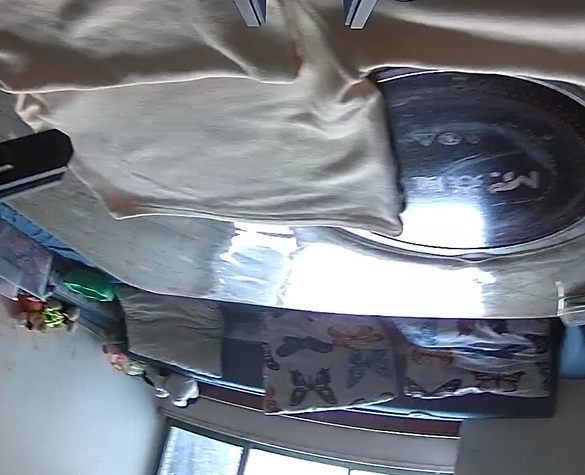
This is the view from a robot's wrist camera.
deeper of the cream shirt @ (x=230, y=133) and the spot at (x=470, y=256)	the spot at (x=470, y=256)
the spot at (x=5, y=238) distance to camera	190.5 centimetres
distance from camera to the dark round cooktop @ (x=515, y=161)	28.1 centimetres
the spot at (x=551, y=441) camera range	172.6 centimetres
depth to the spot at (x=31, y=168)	16.7 centimetres
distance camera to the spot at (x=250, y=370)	230.4 centimetres
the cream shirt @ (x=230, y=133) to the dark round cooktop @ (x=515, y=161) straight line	18.8 centimetres
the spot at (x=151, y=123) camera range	31.6 centimetres
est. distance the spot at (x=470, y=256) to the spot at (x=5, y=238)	207.5 centimetres
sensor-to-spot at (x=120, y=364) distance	276.5 centimetres
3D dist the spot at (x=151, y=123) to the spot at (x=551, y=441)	209.7 centimetres
